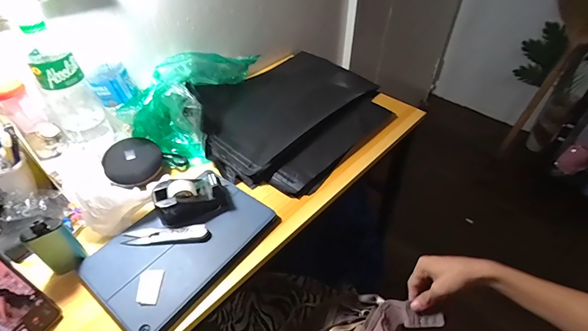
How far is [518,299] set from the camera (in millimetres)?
436

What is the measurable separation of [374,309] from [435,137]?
4.291 ft

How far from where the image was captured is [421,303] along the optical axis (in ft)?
1.635

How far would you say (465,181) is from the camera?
1601mm

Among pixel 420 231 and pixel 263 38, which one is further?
pixel 420 231

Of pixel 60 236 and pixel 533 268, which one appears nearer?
pixel 60 236

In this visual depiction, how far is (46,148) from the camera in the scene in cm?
51.7

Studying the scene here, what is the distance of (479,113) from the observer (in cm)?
180.1

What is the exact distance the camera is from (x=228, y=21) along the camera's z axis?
698mm

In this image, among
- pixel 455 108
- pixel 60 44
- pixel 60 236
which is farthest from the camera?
pixel 455 108

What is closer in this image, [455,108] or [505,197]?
[505,197]

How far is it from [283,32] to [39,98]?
538mm

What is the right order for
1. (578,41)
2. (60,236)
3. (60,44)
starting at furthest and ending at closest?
(578,41) > (60,44) > (60,236)

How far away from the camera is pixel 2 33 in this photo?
0.447 meters

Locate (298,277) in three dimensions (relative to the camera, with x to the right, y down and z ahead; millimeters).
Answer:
(9, 229, 691)

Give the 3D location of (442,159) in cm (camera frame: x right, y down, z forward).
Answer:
(72.5, -2.8, 164.1)

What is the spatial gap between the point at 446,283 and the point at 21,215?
605 millimetres

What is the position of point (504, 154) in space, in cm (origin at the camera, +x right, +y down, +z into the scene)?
(96.9, -5.1, 155.1)

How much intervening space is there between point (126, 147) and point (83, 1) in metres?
0.225

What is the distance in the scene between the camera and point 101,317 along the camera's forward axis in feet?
1.365

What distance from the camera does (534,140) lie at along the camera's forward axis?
165.5 centimetres

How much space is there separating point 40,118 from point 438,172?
5.180ft

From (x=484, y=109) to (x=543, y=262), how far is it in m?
0.815
